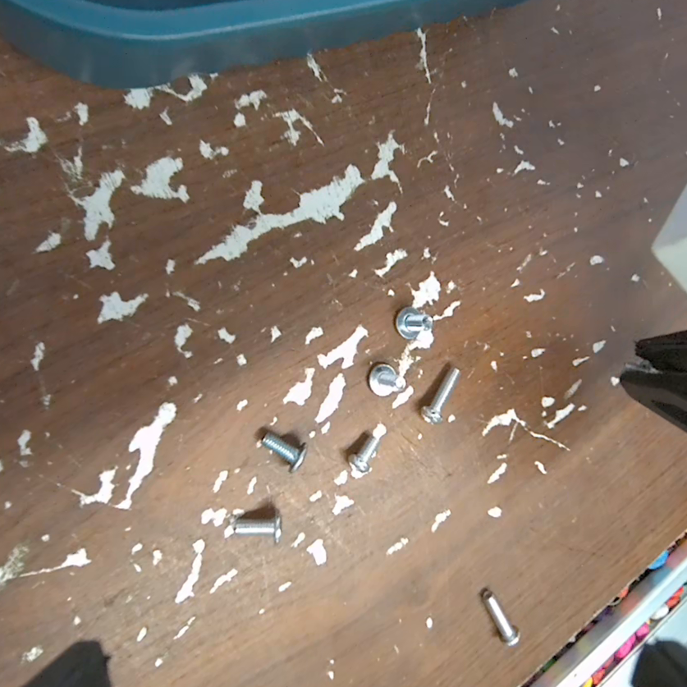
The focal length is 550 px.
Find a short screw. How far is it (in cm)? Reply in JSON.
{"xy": [492, 604], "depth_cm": 24.0}
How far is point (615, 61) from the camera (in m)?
0.26
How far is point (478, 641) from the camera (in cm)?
24.2
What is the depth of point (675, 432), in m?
0.29
